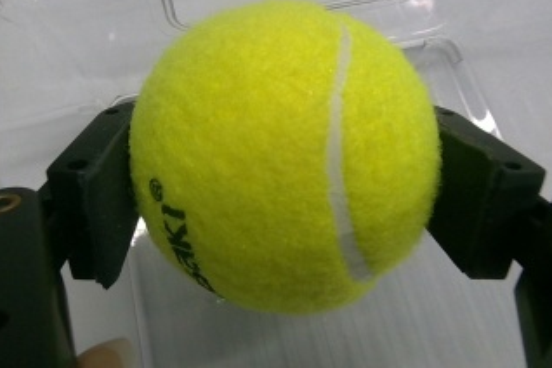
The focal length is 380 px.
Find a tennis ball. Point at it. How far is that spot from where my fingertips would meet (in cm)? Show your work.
Where the fingertips would meet: pixel (266, 143), depth ≈ 10.8 cm
Tennis ball: pixel (283, 138), depth ≈ 5.0 cm
Ahead = object depth - fingertip depth = 5.0 - 10.8 = -5.8 cm
Right of the fingertips ≈ 0.0 cm
Down from the fingertips ≈ 0.2 cm
Total distance = sqrt(ahead^2 + right^2 + down^2) = sqrt((-5.8)^2 + 0.0^2 + 0.2^2) = 5.8 cm
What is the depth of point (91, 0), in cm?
17.0
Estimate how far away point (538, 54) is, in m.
0.161
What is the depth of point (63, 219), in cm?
7.4
